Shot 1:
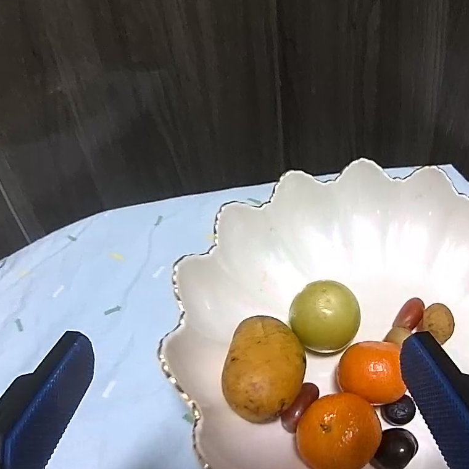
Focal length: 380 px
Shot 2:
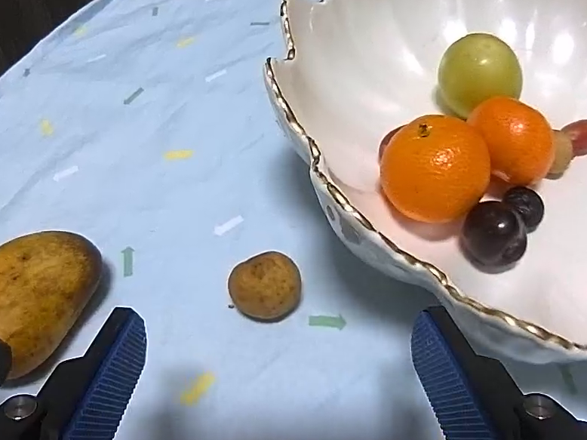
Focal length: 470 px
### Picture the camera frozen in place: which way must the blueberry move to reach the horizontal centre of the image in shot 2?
left

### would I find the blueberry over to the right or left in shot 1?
right

